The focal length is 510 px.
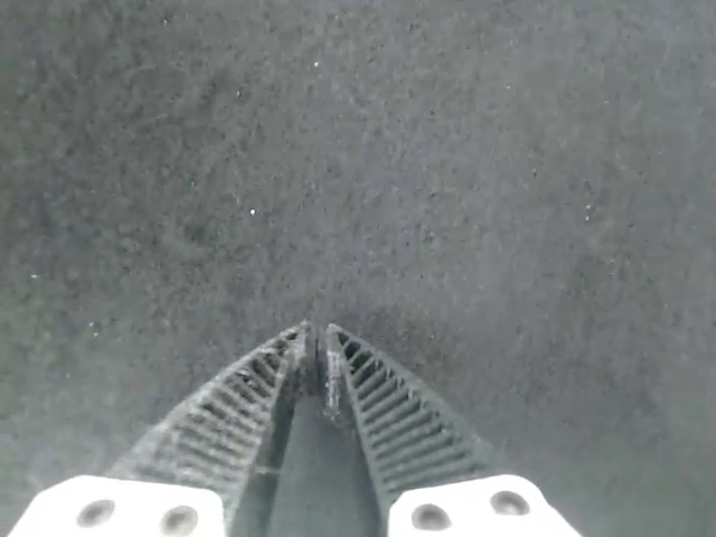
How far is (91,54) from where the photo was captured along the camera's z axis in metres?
0.148

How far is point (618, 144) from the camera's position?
159 mm

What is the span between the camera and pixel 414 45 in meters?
0.155

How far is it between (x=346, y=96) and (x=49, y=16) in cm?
8.8

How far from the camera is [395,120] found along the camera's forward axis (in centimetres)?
15.4

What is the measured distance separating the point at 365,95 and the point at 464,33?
0.120ft

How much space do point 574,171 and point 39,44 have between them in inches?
6.43

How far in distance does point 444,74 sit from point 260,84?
0.056 m

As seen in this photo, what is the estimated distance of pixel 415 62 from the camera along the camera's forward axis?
15.5 centimetres

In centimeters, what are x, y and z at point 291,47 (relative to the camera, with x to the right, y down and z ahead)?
(-1.8, -6.4, 15.2)

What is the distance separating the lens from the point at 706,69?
0.531 ft

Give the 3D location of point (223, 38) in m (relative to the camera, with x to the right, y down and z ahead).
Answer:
(-0.038, -0.066, 0.151)

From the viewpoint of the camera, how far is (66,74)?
0.147 m

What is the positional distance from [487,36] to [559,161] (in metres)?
0.045

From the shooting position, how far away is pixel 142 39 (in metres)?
0.149

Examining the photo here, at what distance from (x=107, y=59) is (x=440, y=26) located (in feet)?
0.325

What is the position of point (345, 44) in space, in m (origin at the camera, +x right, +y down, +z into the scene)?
(-0.002, -0.065, 0.153)

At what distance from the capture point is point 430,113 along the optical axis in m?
0.155
